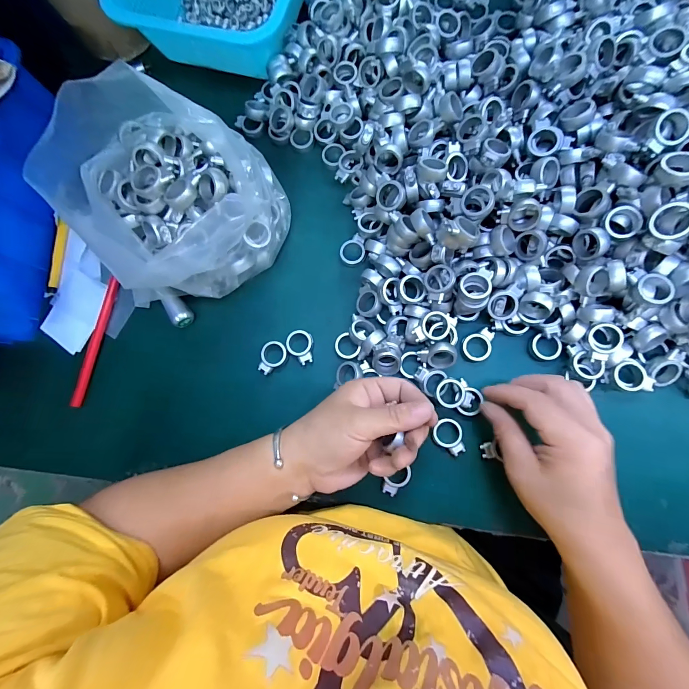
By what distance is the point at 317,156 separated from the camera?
360 millimetres

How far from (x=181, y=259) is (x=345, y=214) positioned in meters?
0.17

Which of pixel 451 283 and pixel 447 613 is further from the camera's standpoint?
pixel 451 283

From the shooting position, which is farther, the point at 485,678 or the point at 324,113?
the point at 324,113

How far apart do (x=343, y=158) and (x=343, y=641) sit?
0.38 meters

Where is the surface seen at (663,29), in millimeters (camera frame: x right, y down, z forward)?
(257, -253, 269)

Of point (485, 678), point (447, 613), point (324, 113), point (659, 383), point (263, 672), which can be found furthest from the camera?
point (324, 113)

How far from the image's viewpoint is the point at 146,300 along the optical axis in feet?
1.12

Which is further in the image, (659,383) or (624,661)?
(659,383)

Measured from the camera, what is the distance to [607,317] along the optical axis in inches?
10.86

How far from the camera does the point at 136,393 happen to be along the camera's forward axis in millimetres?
355

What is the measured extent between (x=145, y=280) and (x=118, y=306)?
0.347 feet

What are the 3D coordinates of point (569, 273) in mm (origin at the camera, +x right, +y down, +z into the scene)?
(191, -60, 284)

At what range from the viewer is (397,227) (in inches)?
11.58

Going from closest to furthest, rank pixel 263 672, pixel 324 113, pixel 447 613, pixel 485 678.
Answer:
pixel 263 672, pixel 485 678, pixel 447 613, pixel 324 113

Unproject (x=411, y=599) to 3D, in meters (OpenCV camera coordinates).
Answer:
(0.040, 0.153, 0.200)

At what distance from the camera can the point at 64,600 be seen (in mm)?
161

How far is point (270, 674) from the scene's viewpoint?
0.14 meters

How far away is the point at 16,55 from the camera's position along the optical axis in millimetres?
308

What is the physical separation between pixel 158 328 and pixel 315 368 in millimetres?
170

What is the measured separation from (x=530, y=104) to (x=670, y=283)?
0.630ft

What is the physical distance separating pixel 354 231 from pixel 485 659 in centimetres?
33.4

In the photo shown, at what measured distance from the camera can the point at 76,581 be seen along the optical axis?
0.17 meters
